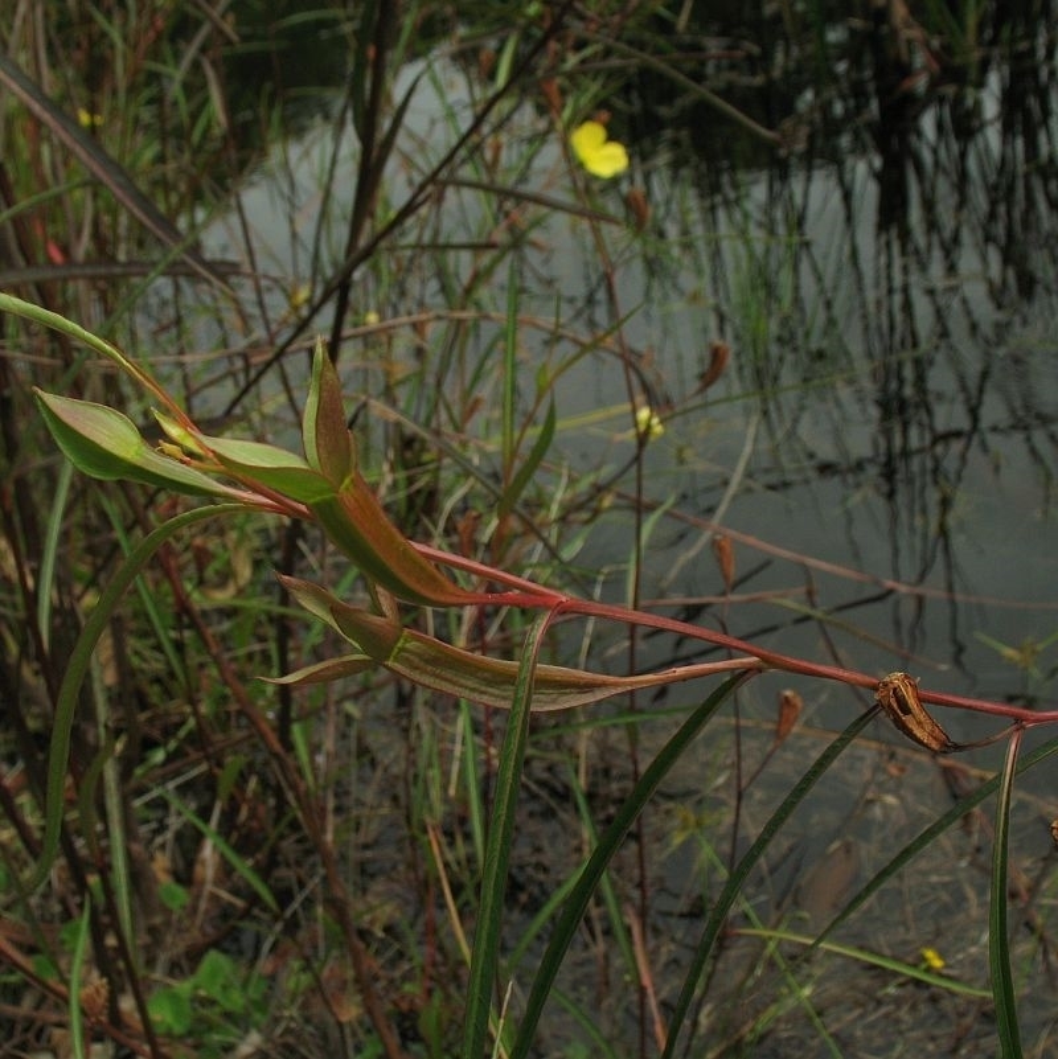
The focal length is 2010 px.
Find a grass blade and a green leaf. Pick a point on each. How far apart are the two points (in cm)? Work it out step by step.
Grass blade: pixel (82, 668), depth ≈ 27.1 cm
Green leaf: pixel (603, 861), depth ≈ 26.0 cm
Difference across the image ≈ 7.4 cm
Depth difference = 27.1 - 26.0 = 1.1 cm
Total distance = √(difference across the image² + depth difference²) = √(7.4² + 1.1²) = 7.5 cm
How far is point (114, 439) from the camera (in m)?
0.239
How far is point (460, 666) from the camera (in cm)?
26.5
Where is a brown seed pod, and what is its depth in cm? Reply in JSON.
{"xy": [911, 713], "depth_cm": 25.9}
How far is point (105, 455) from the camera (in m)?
0.239
